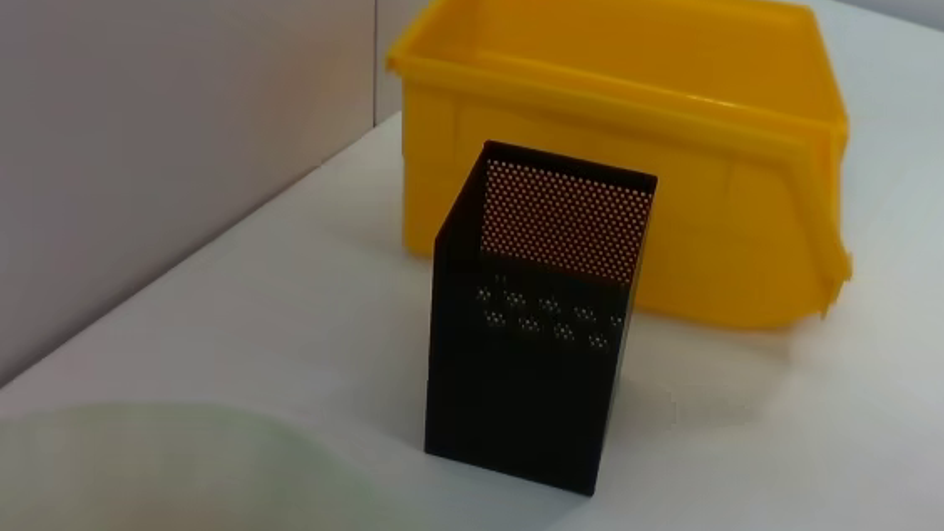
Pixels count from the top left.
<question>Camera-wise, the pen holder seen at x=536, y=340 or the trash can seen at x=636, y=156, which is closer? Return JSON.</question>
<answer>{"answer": "pen holder"}</answer>
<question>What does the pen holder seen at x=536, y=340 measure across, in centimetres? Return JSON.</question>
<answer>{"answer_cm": 7.2}</answer>
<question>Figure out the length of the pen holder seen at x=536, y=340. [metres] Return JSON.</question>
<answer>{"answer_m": 0.130}</answer>
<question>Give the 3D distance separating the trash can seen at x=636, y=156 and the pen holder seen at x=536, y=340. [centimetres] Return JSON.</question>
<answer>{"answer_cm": 11.1}</answer>
